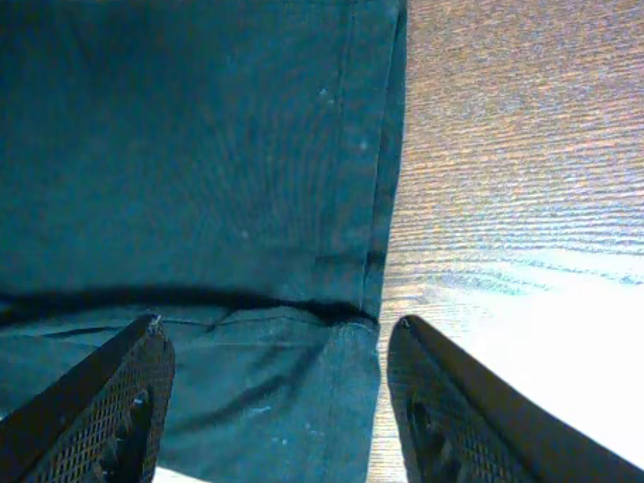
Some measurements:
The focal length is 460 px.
> What planar move lines the claw up with the black fabric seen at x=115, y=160, no forward motion?
Left: 9.4cm; up: 0.0cm
> What is the remaining forward travel for the fingers to reach the black fabric?
18.0cm
